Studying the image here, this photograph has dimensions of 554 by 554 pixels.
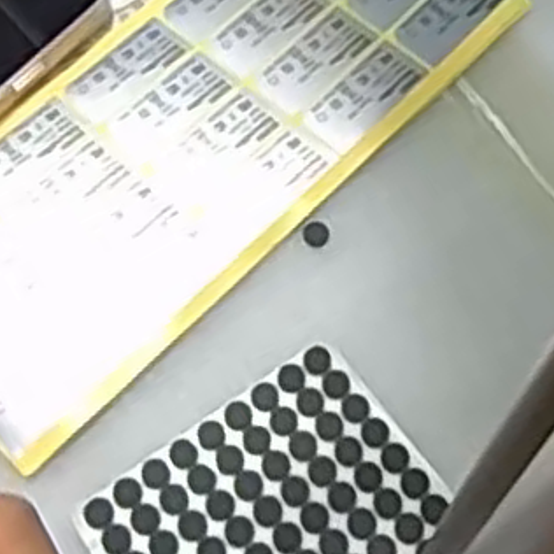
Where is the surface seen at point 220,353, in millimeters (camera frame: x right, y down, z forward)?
(-21, 27, 419)

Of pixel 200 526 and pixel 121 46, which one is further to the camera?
pixel 121 46

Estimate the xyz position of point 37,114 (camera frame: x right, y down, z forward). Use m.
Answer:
(-0.095, -0.064, 0.461)

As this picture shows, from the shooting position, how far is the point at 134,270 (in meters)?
0.43

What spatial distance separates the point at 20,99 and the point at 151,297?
0.339ft

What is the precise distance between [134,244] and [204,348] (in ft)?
0.16

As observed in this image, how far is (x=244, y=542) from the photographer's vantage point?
0.39 meters

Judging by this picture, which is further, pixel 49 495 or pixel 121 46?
pixel 121 46

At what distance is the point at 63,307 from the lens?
42.5 cm

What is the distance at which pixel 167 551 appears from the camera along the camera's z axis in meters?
0.39

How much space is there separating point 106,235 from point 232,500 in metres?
0.11

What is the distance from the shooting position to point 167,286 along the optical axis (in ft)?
1.41

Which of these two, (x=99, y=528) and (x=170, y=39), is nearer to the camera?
(x=99, y=528)

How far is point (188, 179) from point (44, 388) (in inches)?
3.85

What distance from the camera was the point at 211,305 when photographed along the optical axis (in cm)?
42.7

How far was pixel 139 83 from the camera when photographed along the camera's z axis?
468 millimetres

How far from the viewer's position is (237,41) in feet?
1.56

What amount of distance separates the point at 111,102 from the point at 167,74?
1.01 inches

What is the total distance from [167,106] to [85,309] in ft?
0.30

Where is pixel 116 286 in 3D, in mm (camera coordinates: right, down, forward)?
(-59, 3, 430)

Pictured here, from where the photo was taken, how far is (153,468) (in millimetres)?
400
